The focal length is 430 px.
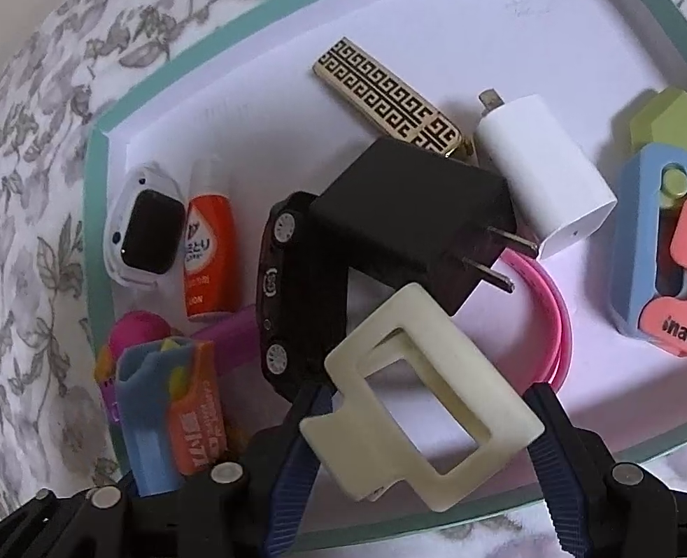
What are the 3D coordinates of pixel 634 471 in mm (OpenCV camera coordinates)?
(57, 40, 65)

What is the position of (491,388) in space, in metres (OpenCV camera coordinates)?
(0.033, 0.025, 0.093)

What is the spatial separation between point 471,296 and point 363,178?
0.06 metres

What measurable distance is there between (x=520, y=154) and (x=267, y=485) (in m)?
0.11

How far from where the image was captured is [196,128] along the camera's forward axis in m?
0.22

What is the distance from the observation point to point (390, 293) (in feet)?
0.54

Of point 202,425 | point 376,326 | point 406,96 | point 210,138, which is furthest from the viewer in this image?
point 210,138

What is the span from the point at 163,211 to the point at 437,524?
175mm

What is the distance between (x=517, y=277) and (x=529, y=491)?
76 millimetres

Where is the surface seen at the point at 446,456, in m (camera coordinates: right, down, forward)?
(0.036, 0.066, 0.147)

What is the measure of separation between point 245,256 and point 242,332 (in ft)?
0.13

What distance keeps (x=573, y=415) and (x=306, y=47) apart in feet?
0.68

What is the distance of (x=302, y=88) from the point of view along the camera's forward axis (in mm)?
195

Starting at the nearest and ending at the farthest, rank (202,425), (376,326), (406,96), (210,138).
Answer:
1. (376,326)
2. (202,425)
3. (406,96)
4. (210,138)

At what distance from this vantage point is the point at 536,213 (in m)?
0.11

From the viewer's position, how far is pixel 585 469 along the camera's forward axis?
73 millimetres

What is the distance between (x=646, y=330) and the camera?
110 millimetres

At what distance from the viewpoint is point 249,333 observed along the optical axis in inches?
6.45

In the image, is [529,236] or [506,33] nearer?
[529,236]

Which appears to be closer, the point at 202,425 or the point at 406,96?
the point at 202,425

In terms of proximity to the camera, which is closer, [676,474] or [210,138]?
[676,474]

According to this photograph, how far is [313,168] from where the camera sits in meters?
0.18

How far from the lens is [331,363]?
111 mm
